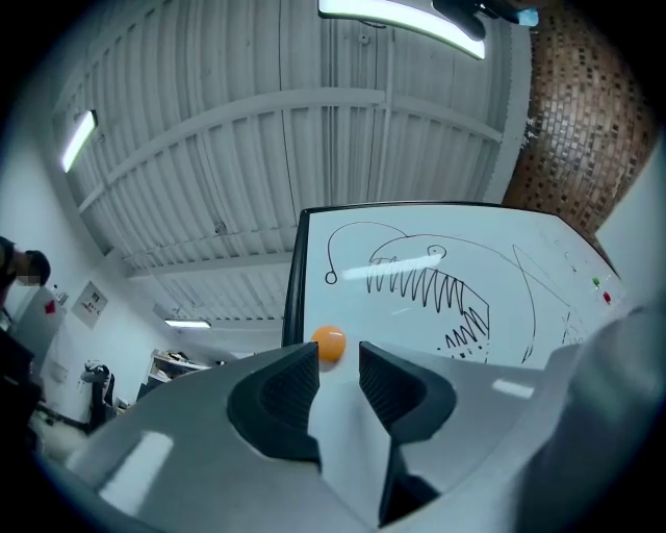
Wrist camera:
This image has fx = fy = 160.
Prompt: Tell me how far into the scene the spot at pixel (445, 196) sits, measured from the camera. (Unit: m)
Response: Approx. 1.483 meters.

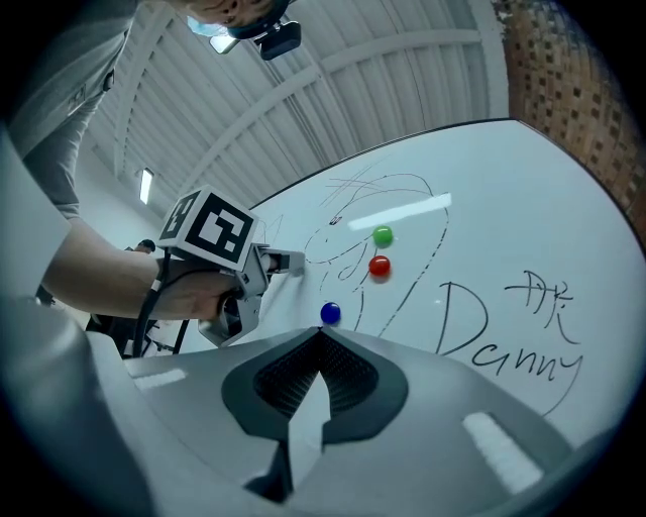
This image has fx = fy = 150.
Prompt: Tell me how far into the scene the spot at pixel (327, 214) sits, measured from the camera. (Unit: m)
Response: Approx. 0.329 meters.

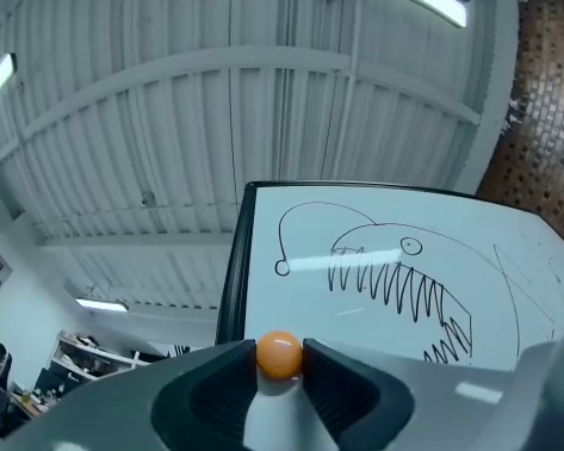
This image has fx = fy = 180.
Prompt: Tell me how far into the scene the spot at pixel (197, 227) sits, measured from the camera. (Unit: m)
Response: Approx. 1.717 meters.

